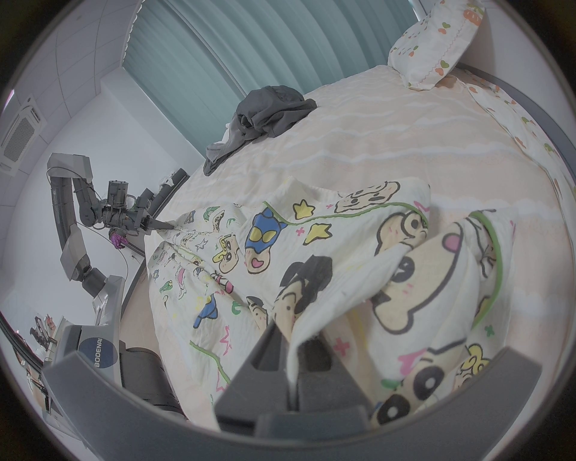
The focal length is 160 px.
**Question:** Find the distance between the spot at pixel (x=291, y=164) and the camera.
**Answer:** 24.2 cm

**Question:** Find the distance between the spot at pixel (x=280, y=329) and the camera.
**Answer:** 7.7 cm

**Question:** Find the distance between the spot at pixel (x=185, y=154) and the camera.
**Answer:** 220.7 cm

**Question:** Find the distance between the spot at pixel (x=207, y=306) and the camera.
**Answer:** 12.6 cm

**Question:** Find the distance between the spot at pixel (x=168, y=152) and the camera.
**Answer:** 200.2 cm

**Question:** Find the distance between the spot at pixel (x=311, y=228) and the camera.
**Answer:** 13.6 cm

